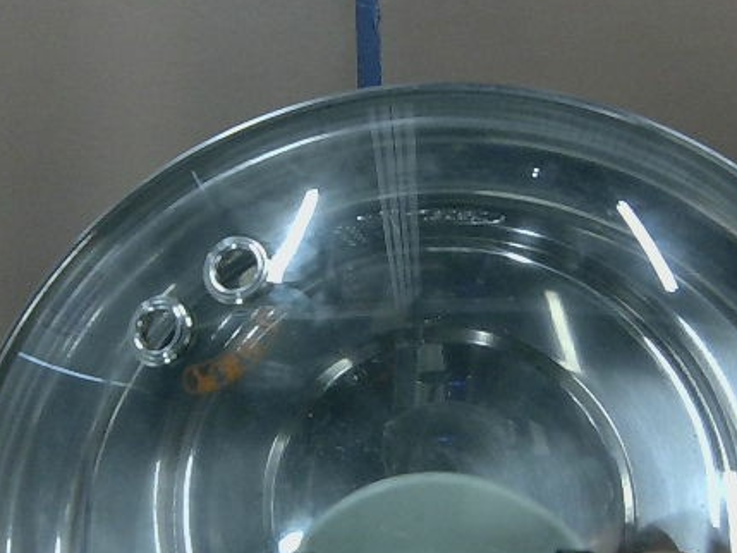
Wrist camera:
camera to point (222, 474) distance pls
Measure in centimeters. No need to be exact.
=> It's roughly 26 centimeters from the lens.
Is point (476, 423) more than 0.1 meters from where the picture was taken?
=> yes
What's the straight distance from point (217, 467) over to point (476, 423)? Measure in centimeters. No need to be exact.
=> It comes to 9 centimeters.
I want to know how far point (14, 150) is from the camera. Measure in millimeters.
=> It's about 353 millimeters away.
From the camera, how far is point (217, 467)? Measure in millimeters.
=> I'd say 261 millimeters.
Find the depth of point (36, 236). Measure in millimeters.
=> Point (36, 236) sits about 350 millimeters away.
